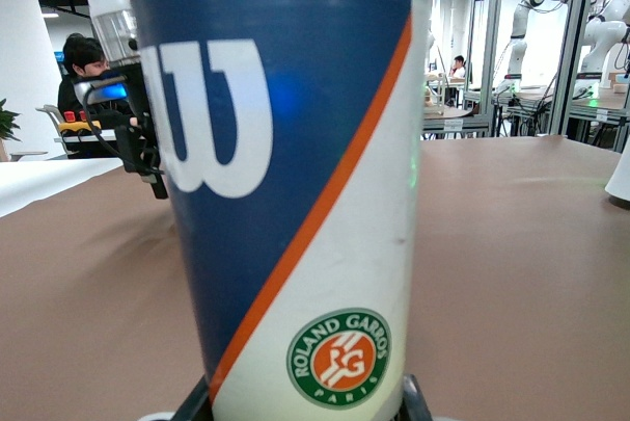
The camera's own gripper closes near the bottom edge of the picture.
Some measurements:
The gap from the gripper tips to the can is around 5.0 in.
